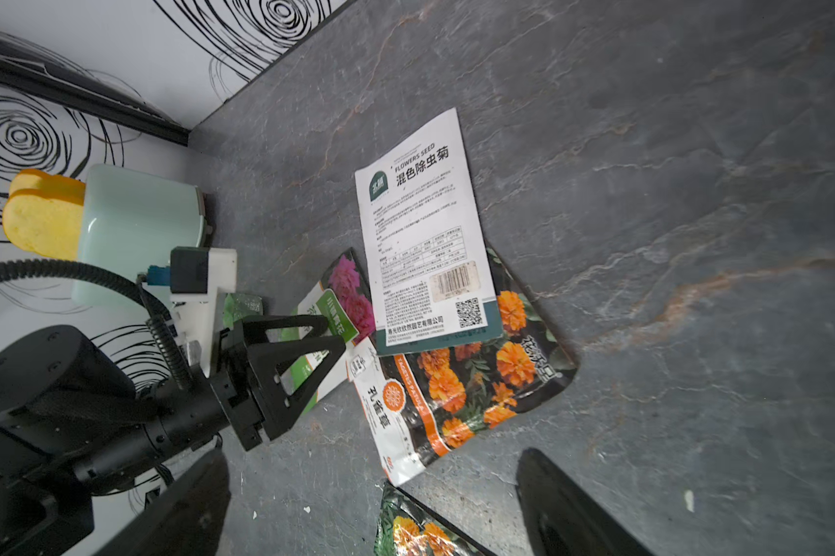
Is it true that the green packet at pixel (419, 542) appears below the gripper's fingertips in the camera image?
Yes.
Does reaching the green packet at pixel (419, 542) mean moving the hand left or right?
That's right.
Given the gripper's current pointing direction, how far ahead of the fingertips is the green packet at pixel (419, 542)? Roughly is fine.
About 3in along the axis.
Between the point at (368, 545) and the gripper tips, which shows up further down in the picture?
The point at (368, 545) is further down in the picture.
